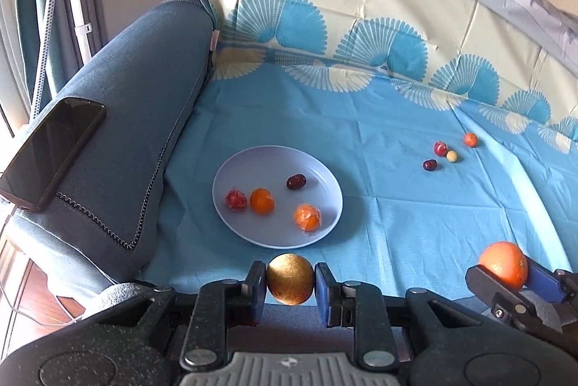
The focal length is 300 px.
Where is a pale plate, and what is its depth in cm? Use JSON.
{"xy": [325, 184], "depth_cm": 49.2}
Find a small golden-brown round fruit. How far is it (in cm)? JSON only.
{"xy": [290, 279], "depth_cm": 12.8}
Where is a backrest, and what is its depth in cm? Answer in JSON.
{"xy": [382, 17], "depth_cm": 66.6}
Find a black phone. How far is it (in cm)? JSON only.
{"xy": [52, 152], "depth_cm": 25.3}
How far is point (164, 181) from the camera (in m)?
0.453
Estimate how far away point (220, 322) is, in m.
0.075
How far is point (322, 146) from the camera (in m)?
0.577
